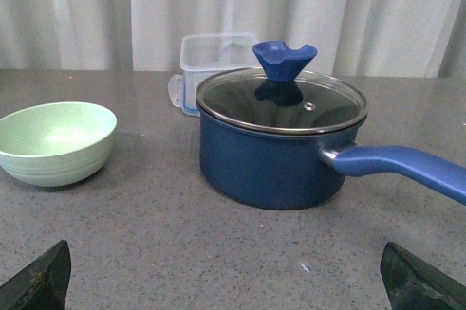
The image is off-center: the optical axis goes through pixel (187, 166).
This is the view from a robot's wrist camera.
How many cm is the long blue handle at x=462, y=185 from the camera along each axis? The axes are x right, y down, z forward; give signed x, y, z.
(17.4, 1.2, 23.6)
